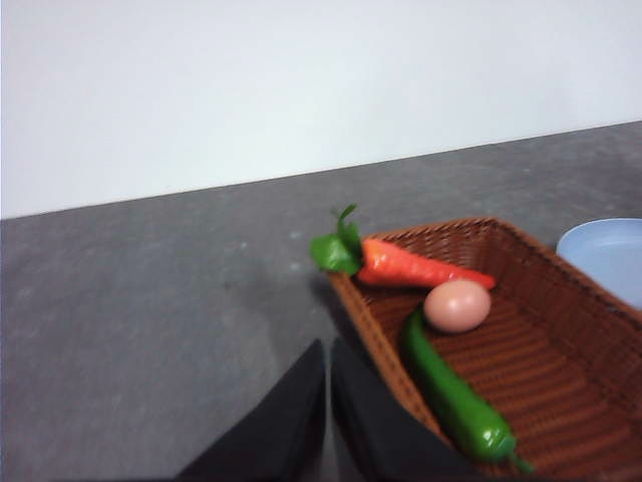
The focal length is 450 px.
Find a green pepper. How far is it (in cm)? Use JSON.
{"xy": [471, 422], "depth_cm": 28.3}
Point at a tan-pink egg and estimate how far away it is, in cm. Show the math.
Position in the image: (457, 305)
Endpoints: (424, 312), (489, 299)
Apparent size = √((489 − 424)² + (312 − 299)²) = 66 px
Real size ≈ 5.5 cm
Depth = focal length × real size / apparent size = 450 × 5.5 / 66 = 37.5 cm
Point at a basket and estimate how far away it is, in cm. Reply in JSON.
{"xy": [554, 358], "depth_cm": 36.8}
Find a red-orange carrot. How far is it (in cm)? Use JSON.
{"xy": [391, 265], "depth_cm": 40.0}
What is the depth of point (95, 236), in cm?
61.2
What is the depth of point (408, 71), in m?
0.75
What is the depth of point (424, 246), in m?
0.46
